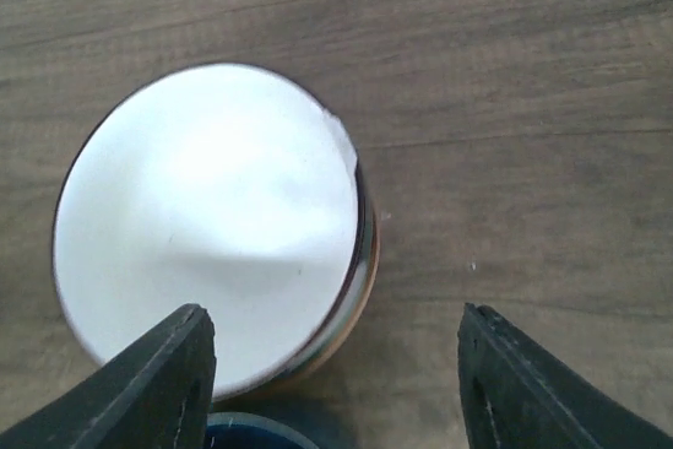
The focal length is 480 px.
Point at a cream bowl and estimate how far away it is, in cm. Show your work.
Pixel: (209, 223)
Edges: (55, 282), (364, 184)
Size in pixels = sqrt((364 - 55)**2 + (282 - 184)**2) = 324 px
Actual size ~ 11.3 cm
Depth = focal length * actual size / size in pixels = 480 * 11.3 / 324 = 16.7 cm
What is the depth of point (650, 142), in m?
0.257
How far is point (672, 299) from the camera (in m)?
0.229
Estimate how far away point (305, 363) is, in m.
0.162
